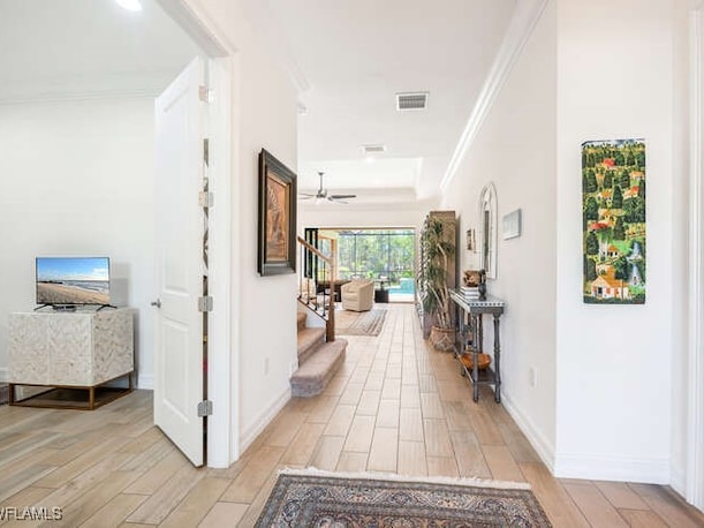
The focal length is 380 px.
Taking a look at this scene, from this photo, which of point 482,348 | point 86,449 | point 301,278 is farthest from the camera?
point 301,278

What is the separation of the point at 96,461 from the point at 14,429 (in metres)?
0.98

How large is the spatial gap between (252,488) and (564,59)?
111 inches

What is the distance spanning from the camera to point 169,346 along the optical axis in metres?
2.47

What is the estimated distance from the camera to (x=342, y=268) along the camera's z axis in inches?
529

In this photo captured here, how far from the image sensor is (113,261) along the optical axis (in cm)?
354

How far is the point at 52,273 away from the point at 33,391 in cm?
110

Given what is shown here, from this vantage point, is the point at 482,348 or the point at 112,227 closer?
the point at 112,227

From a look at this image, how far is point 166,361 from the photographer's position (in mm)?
2532

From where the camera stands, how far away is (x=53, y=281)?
129 inches

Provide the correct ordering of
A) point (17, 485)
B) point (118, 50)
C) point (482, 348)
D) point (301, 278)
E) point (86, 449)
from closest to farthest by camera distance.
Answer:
point (17, 485), point (86, 449), point (118, 50), point (482, 348), point (301, 278)

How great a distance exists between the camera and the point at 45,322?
3.08 metres

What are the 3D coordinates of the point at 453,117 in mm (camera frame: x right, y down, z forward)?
(1142, -1659, 4352)

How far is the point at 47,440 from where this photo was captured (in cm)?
249

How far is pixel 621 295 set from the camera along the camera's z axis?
204 cm

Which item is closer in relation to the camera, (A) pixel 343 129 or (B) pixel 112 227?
(B) pixel 112 227

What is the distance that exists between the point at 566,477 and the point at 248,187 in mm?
2480

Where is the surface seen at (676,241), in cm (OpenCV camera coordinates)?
(167, -12, 201)

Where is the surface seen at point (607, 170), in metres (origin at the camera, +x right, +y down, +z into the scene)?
(1.34, -0.49, 2.04)

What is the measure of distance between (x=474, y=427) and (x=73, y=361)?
10.3ft

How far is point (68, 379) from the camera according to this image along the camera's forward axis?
3054 mm

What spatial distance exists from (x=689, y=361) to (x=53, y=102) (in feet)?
17.1

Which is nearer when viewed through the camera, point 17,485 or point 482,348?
point 17,485
